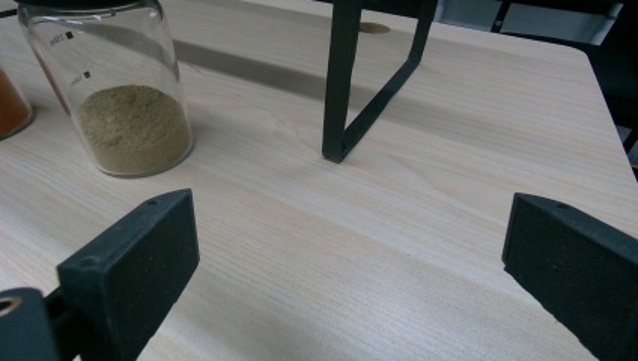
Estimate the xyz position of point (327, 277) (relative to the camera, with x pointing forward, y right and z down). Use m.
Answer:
(0.082, 0.002, 0.024)

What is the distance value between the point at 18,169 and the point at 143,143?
0.045 metres

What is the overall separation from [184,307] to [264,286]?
1.8cm

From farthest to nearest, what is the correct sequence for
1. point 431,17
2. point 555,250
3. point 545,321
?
1. point 431,17
2. point 545,321
3. point 555,250

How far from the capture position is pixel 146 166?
10.4cm

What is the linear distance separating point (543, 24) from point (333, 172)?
101.4 cm

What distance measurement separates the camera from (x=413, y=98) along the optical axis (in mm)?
161

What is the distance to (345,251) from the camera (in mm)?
88

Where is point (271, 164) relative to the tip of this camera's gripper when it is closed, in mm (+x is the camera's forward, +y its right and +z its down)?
(3, -25, -12)

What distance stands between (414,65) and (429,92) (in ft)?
0.105

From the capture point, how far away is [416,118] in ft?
0.481

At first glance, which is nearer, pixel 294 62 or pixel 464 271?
pixel 464 271

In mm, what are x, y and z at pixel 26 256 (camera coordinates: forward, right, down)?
(81, -73, 19)

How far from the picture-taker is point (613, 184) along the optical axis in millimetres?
118

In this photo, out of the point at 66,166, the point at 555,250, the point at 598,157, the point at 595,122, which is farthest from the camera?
the point at 595,122

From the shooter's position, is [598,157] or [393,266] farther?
[598,157]

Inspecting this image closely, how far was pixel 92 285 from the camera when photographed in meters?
0.026

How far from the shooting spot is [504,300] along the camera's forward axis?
0.262 ft

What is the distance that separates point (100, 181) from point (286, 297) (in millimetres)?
73

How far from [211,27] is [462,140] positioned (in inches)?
7.37

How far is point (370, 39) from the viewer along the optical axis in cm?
22.8

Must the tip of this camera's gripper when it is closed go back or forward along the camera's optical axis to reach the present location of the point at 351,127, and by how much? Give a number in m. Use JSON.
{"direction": "forward", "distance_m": 0.019}

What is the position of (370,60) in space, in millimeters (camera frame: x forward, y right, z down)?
(197, 32, -72)

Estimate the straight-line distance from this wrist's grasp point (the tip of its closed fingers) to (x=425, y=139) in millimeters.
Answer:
47

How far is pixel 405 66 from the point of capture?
18.6cm

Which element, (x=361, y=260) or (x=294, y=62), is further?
(x=294, y=62)

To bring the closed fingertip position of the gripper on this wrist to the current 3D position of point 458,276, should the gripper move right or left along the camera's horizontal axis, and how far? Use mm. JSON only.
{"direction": "right", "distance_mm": 27}
